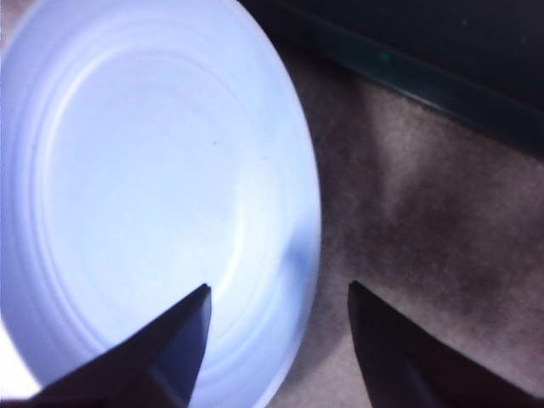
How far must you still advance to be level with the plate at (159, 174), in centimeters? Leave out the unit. 6.1
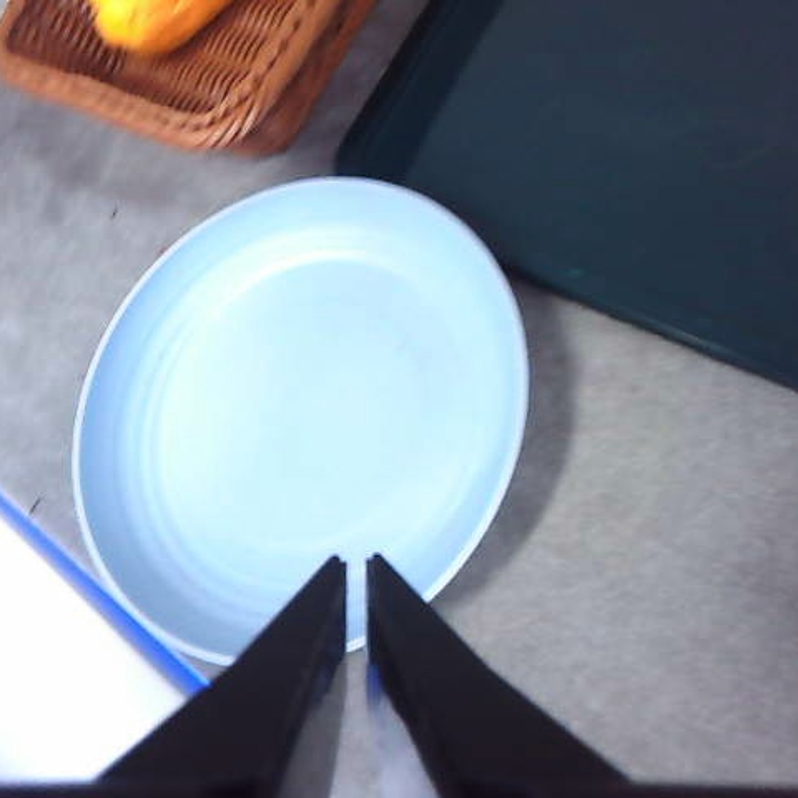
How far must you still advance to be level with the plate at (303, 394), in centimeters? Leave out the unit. 19.5
